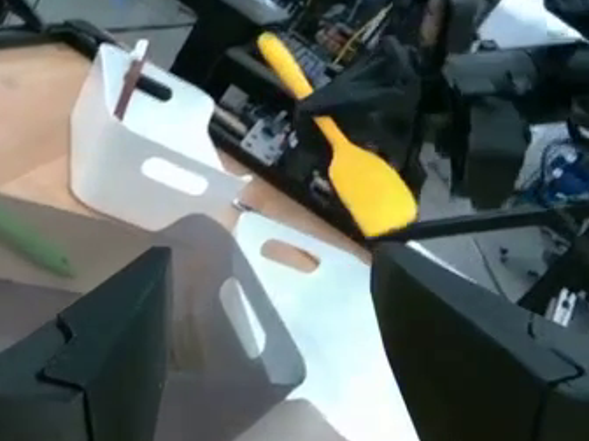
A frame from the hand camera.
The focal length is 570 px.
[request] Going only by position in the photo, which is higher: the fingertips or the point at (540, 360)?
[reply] The fingertips.
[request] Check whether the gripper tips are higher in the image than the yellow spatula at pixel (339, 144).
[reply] No.
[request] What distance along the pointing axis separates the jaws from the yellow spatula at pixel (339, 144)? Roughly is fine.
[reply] Around 0.25 m.
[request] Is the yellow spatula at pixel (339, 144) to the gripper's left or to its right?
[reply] Right.
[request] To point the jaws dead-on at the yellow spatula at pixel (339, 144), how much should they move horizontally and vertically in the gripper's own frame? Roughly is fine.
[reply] Right 0.07 m / down 0.06 m.
